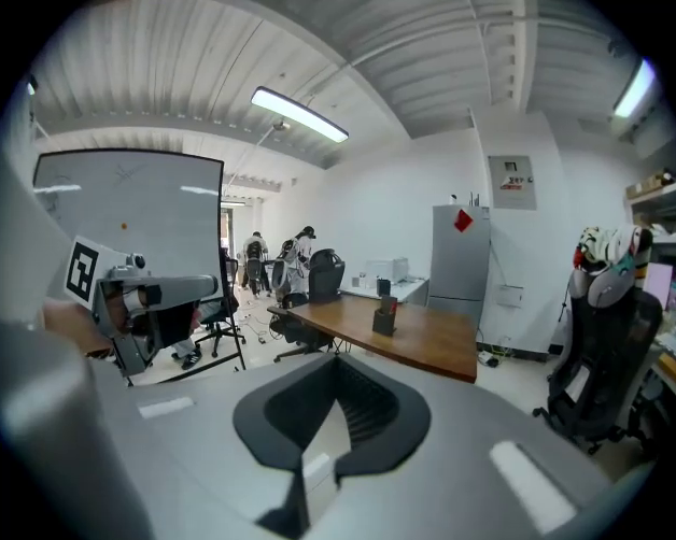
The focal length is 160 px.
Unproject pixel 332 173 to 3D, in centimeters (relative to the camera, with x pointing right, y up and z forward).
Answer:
(-11.5, 185.7, 285.7)

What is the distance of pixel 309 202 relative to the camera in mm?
3281

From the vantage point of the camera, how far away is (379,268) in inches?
59.64

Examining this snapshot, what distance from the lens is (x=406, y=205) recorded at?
208.6cm

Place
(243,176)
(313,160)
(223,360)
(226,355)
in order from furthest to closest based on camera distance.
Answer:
(243,176)
(313,160)
(226,355)
(223,360)

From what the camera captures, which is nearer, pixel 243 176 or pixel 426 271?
pixel 426 271

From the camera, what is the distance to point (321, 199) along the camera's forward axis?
306.6 centimetres

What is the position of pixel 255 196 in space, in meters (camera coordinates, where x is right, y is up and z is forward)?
(-2.385, 2.144, 4.182)

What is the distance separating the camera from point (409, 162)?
1.976 metres

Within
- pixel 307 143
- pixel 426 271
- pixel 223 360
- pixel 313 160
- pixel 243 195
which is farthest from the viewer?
pixel 243 195

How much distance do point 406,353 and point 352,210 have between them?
97.72 inches

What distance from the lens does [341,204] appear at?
2.770m

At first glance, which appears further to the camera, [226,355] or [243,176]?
[243,176]

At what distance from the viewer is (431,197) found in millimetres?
1860

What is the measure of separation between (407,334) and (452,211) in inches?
48.58

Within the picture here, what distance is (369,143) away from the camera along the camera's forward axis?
7.612 feet

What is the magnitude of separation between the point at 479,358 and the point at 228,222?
6110mm

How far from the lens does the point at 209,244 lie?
0.840 m

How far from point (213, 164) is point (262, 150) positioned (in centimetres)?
197.2

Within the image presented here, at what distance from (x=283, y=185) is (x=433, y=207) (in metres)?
3.818

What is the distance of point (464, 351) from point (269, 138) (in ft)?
11.101

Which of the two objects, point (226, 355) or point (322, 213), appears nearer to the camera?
point (226, 355)

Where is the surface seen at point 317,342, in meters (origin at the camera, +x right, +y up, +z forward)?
(-0.165, -0.571, 1.201)
